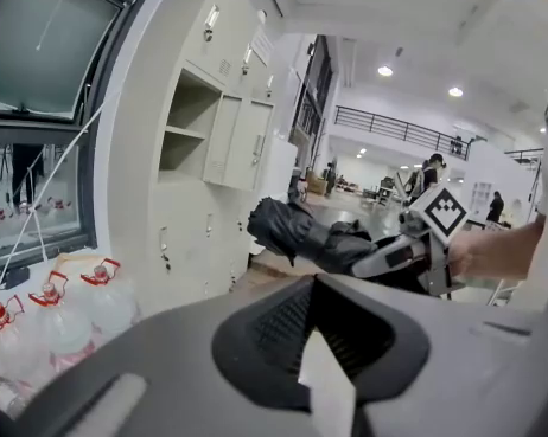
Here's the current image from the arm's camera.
> Camera distance of the point at <244, 168>?
(a) 0.4 m (b) 0.8 m (c) 1.1 m (d) 0.6 m
b
> At what distance from the camera does the umbrella @ <299, 236> appear?
(a) 0.3 m (b) 0.5 m
a
> Depth difference? the point at <384, 107> vs. the point at <466, 239>.
(a) 2.4 m (b) 4.4 m
b
